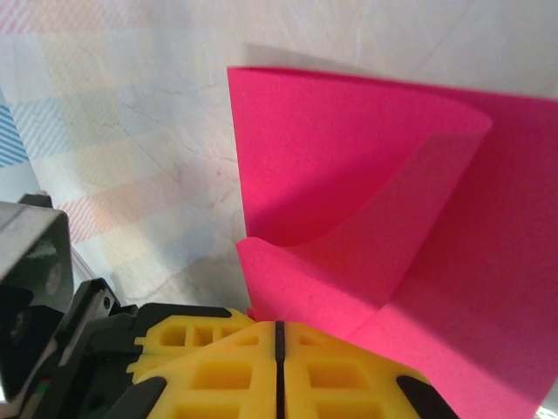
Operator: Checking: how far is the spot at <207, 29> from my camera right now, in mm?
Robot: roughly 108 millimetres
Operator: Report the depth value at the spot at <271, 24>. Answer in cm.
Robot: roughly 9.0 centimetres
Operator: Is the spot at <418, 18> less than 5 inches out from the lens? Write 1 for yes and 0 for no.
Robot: 1
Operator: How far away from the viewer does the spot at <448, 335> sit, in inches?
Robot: roughly 3.4 inches
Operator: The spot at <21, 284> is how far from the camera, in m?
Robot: roughly 0.091 metres
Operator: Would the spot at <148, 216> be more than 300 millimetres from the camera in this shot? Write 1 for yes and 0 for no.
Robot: 0
